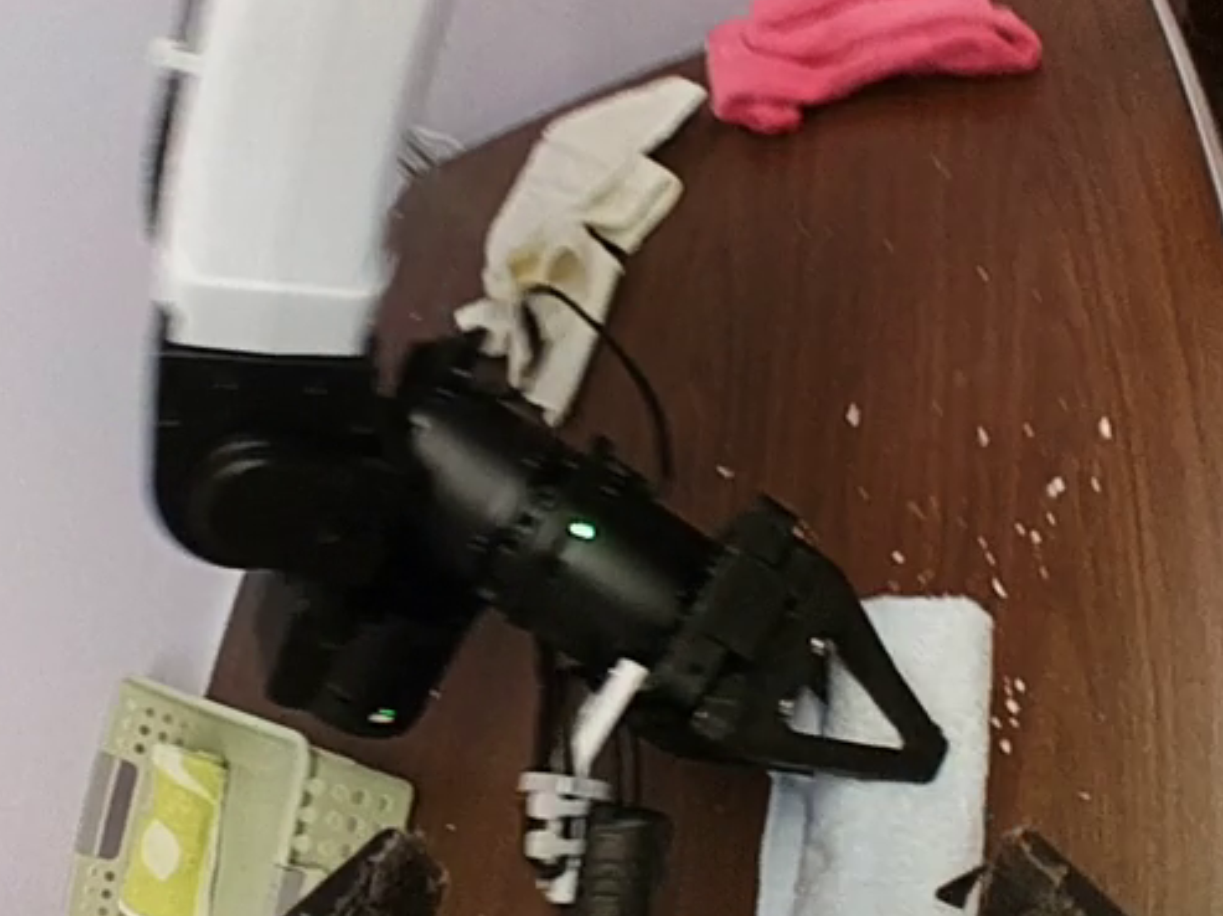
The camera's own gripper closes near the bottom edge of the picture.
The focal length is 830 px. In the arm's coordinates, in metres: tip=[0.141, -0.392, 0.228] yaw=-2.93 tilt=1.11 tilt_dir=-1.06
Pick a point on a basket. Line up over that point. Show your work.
Basket: pixel (303, 805)
Where the gripper would land: (1022, 908)
Offset right in the image ≈ -0.298 m
Offset up in the image ≈ 0.045 m
Image right, in the arm's axes = (cos(yaw), sin(yaw)) = (cos(-2.93), sin(-2.93)) = (-0.978, -0.210)
Image up, in the arm's axes = (-sin(yaw), cos(yaw)) = (0.210, -0.978)
Move = offset right * image right + offset up * image up = -0.298 * (-0.978, -0.210) + 0.045 * (0.210, -0.978) = (0.301, 0.019) m
New position = tip + move = (0.141, -0.392) + (0.301, 0.019) = (0.442, -0.373) m
Length of the move = sqrt(0.301^2 + 0.019^2) = 0.302 m
Already lined up (within 0.02 m)? 0.302 >= 0.02, so no
